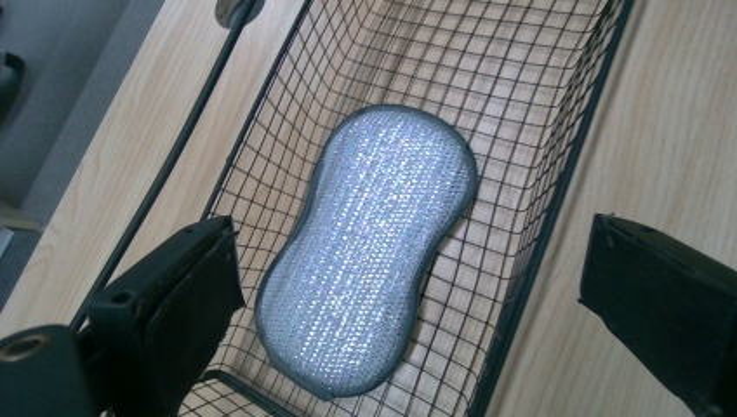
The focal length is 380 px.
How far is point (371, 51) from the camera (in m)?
0.268
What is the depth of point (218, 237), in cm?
8.2
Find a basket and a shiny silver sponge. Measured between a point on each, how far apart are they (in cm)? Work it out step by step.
Basket: at (497, 65), depth ≈ 23.9 cm
Shiny silver sponge: at (395, 178), depth ≈ 22.2 cm
Offset across the image ≈ 9.9 cm
Depth offset = 23.9 - 22.2 = 1.7 cm
Straight-line distance = √(offset across the image² + depth offset²) = √(9.9² + 1.7²) = 10.0 cm
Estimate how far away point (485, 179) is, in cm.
22.6
